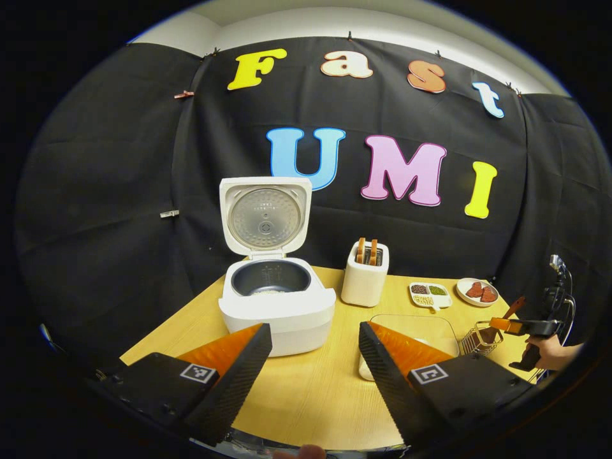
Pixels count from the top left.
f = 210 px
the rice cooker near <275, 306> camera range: 32.6 centimeters.
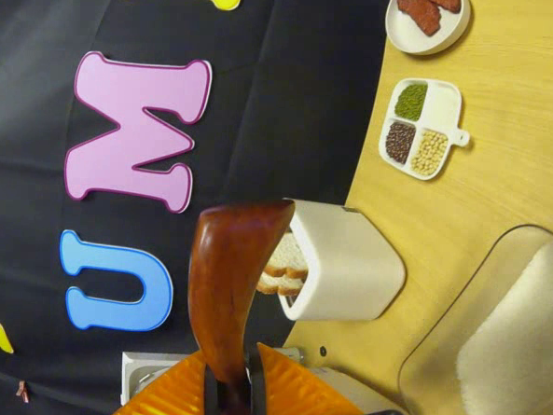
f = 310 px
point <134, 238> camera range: 63.9 centimeters.
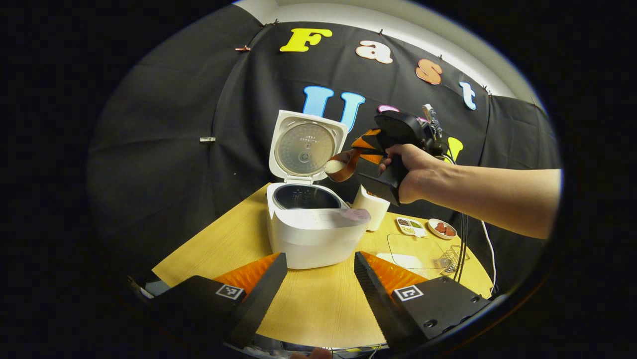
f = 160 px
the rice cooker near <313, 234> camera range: 28.2 centimeters.
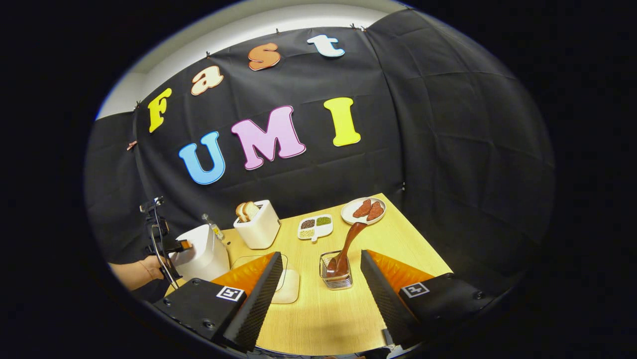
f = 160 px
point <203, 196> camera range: 79.9 centimeters.
